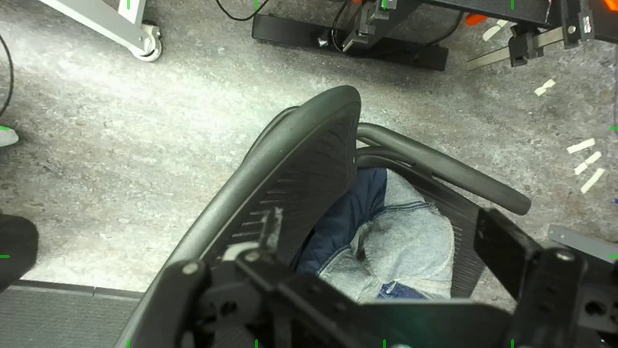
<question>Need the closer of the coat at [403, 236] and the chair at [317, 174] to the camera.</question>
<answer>The chair.</answer>
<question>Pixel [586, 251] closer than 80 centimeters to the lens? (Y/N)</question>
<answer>N.</answer>
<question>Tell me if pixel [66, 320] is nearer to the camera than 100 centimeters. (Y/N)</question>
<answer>N.</answer>
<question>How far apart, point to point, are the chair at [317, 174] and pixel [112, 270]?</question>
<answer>Approximately 120.4 centimeters.</answer>
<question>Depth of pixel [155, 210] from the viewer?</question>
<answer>Approximately 124.3 centimeters.</answer>
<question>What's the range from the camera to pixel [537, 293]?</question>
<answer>Approximately 8.9 centimeters.</answer>
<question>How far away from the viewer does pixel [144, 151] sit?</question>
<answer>Approximately 121.3 centimeters.</answer>
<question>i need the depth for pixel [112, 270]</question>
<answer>Approximately 126.2 centimeters.</answer>
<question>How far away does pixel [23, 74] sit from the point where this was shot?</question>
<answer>Approximately 114.5 centimeters.</answer>
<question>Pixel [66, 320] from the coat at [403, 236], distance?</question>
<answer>Approximately 125.6 centimeters.</answer>
